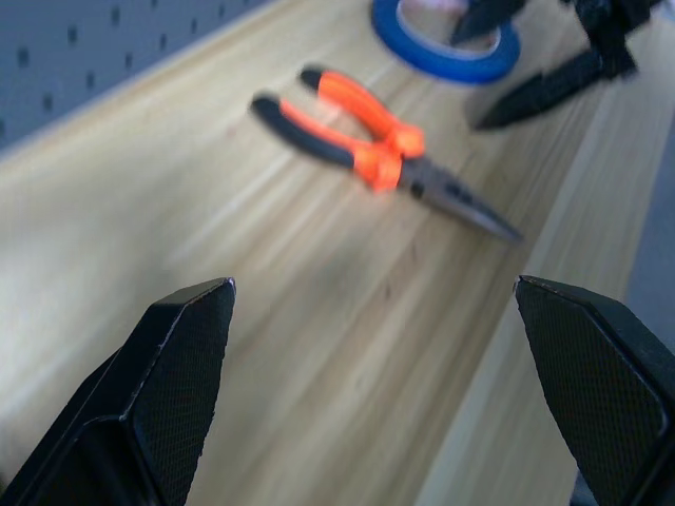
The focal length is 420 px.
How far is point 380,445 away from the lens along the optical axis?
15.8cm

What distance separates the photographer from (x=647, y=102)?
317 millimetres

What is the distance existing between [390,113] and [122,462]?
237mm

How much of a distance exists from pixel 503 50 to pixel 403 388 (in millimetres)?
264

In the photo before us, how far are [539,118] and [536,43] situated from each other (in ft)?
0.32

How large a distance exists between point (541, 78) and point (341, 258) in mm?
166

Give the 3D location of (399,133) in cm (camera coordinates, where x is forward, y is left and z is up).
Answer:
(22.4, -3.4, 6.6)

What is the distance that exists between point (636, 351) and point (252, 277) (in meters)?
0.14

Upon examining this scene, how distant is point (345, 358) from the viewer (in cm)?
17.2

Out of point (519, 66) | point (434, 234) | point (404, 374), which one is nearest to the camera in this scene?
point (404, 374)

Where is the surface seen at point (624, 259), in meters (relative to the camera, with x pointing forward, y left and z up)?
(0.230, -0.162, -0.003)

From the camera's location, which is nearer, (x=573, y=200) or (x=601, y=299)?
(x=601, y=299)

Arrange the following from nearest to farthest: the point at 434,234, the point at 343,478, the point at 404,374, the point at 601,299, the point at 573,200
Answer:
1. the point at 601,299
2. the point at 343,478
3. the point at 404,374
4. the point at 434,234
5. the point at 573,200

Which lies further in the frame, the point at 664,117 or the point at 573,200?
the point at 664,117

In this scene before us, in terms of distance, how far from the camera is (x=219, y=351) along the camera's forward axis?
0.305 ft

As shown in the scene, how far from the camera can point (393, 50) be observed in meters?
0.29

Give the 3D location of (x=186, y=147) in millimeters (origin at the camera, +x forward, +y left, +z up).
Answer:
(212, 78, 56)

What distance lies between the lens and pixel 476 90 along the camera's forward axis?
0.930 ft

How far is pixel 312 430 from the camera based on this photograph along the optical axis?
15.6 cm

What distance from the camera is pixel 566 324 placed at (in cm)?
8.1

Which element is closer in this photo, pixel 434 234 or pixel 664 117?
pixel 434 234

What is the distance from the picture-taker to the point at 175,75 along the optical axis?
0.775 ft

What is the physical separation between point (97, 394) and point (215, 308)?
33mm
